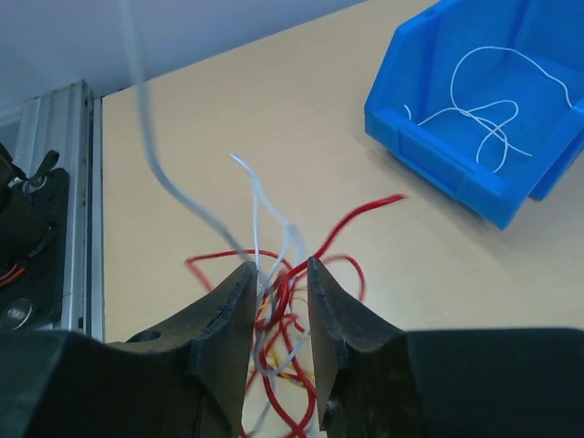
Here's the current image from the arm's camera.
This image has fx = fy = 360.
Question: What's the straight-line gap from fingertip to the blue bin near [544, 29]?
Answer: 405 mm

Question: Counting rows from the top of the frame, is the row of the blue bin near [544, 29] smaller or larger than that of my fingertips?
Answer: smaller

